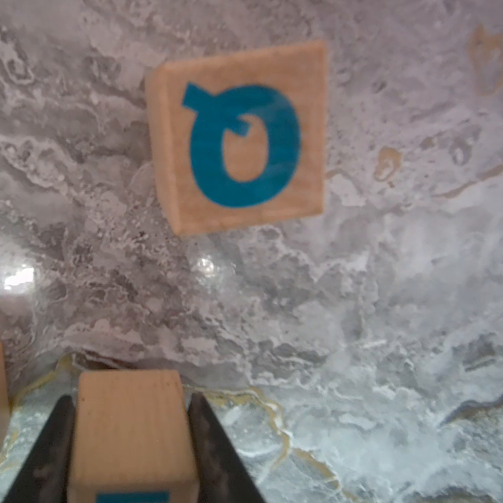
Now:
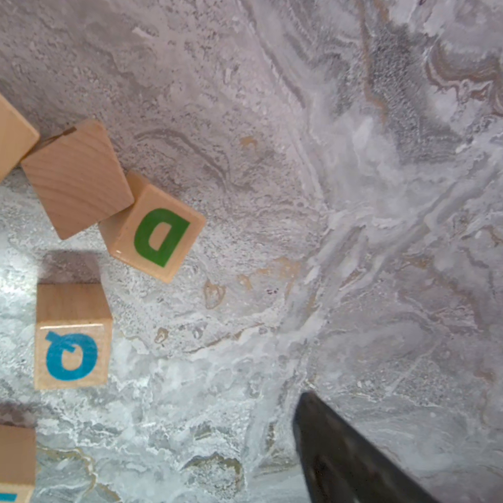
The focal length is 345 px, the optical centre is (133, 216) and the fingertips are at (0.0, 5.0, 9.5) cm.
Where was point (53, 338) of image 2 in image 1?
[199, 102]
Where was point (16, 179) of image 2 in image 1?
out of view
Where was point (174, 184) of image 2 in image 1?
out of view
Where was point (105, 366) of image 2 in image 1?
[314, 173]
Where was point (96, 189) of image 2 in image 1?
out of view
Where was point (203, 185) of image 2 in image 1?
out of view
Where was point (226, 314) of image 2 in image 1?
out of view
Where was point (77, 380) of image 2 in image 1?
[262, 206]
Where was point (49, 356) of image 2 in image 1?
[195, 148]
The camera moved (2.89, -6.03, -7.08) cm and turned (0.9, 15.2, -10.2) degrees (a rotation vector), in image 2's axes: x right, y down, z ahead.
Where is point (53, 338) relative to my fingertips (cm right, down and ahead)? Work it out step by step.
Match in image 1: (199, 102)
Lens distortion: small
Corrected for the turn = (199, 102) rotated by (-0.9, -15.2, 10.2) degrees = (125, 116)
Parallax in y = 116 − 338 = -222 px
Pixels from centre = 116 − 216 = -100 px
Depth = (focal length × move down − pixels from centre × move ahead) / parallax = (345 × (-6.03) − (-100) × (-7.08)) / (-222) = (-2080.35 − 708) / (-222) = -2788.35 / (-222) = 12.6 cm
Right of the camera ≈ -2.9 cm
Down from the camera ≈ 4.2 cm
From the fingertips = (right, down, depth) − fingertips = (-2.9, 4.2, 12.6) − (0.0, 5.0, 9.5) = (-2.9, -0.8, 3.1) cm
Between the fingers? no
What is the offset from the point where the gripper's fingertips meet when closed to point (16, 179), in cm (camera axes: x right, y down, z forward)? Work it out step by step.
Match in image 1: out of view, so can't triangulate
Estimated depth ≈ 14.1 cm
Right of the camera = (x − centre x) × depth / focal length = (16 − 133) × 14.1 / 345 = -4.8 cm
Down from the camera = (y − centre y) × depth / focal length = (179 − 216) × 14.1 / 345 = -1.5 cm
From the fingertips = (right, down, depth) − fingertips = (-4.8, -1.5, 14.1) − (0.0, 5.0, 9.5) = (-4.8, -6.5, 4.6) cm
Between the fingers? no
